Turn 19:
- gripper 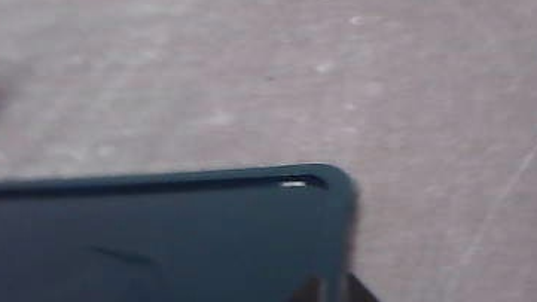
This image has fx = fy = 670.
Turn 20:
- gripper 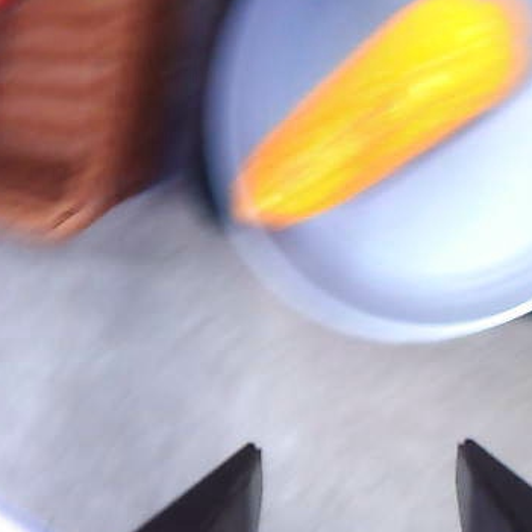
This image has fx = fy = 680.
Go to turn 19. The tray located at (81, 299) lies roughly 22.6 centimeters from the fingertips.
